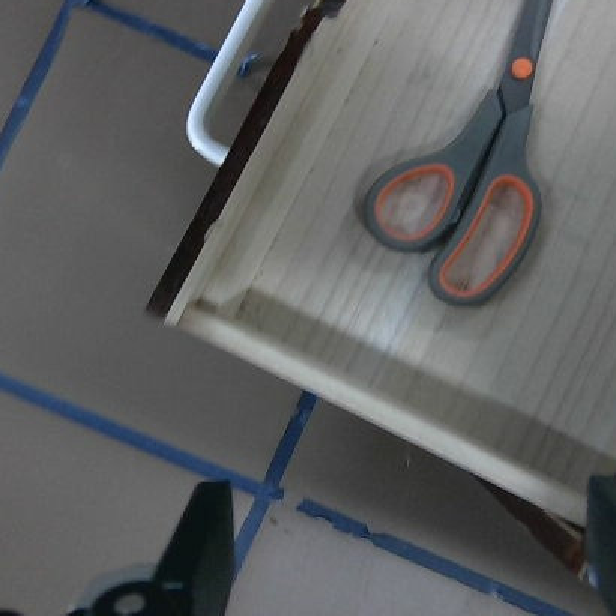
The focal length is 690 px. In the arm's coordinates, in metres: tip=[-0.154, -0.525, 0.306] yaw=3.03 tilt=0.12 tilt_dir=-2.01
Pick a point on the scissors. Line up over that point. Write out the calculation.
Scissors: at (466, 196)
Where the gripper would land: (363, 377)
Offset right in the image ≈ 0.052 m
Offset up in the image ≈ 0.090 m
Image right, in the arm's axes = (cos(yaw), sin(yaw)) = (cos(3.03), sin(3.03)) = (-0.994, 0.111)
Image up, in the arm's axes = (-sin(yaw), cos(yaw)) = (-0.111, -0.994)
Move = offset right * image right + offset up * image up = 0.052 * (-0.994, 0.111) + 0.090 * (-0.111, -0.994) = (-0.062, -0.084) m
Goal = tip + move = (-0.154, -0.525) + (-0.062, -0.084) = (-0.216, -0.609) m
Length of the move = sqrt((-0.062)^2 + (-0.084)^2) = 0.104 m
Lined up already (within 0.02 m)? 0.104 >= 0.02, so no
